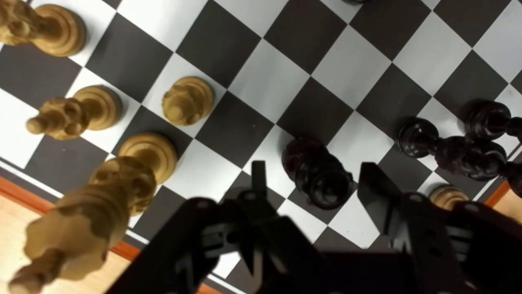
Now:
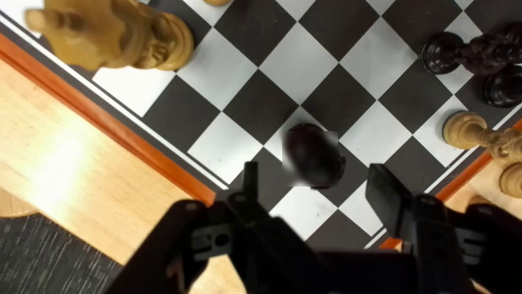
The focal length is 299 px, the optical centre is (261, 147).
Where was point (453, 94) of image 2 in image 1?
[433, 171]
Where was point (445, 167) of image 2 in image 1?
hidden
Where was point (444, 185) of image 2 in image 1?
hidden
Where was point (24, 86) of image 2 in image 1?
[12, 204]
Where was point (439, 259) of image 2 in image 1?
on the gripper
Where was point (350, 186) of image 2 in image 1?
hidden
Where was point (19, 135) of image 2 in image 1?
[10, 249]
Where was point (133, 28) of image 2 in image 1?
[113, 224]
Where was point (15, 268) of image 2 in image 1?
out of view
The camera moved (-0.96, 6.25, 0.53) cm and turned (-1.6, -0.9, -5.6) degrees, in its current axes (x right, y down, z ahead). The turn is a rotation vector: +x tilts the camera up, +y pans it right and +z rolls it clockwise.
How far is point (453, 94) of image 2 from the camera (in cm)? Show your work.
In image 1: (433, 171)
Lens distortion: small
Corrected for the turn = (433, 171) rotated by (1.6, 0.9, 5.6) degrees = (436, 180)
Shift in y = 180 - 94 = 86 px
Pixels from centre = 180 - 147 = 33 px
Depth = (focal length * move down - pixels from centre * move ahead) / shift = (299 * 6.25 - 33 * 0.53) / 86 = (1868.75 - 17.49) / 86 = 1851.26 / 86 = 21.5 cm
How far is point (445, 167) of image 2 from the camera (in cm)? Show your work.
In image 1: hidden, so can't triangulate
Depth by eye ≈ 23.4 cm
